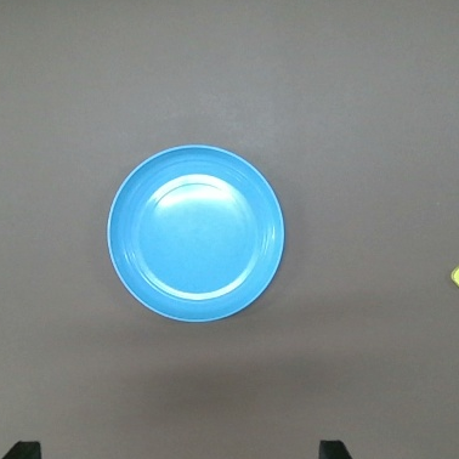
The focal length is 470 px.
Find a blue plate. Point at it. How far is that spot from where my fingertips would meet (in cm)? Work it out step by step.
Where the fingertips would meet: pixel (181, 451), depth ≈ 16.4 cm
Blue plate: pixel (196, 222), depth ≈ 54.1 cm
Ahead = object depth - fingertip depth = 54.1 - 16.4 = 37.7 cm
Right of the fingertips ≈ -0.7 cm
Down from the fingertips ≈ -12.1 cm
Distance = sqrt(ahead^2 + right^2 + down^2) = sqrt(37.7^2 + (-0.7)^2 + (-12.1)^2) = 39.6 cm
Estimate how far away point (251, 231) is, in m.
0.539
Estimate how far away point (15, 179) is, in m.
0.547
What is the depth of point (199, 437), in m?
0.578
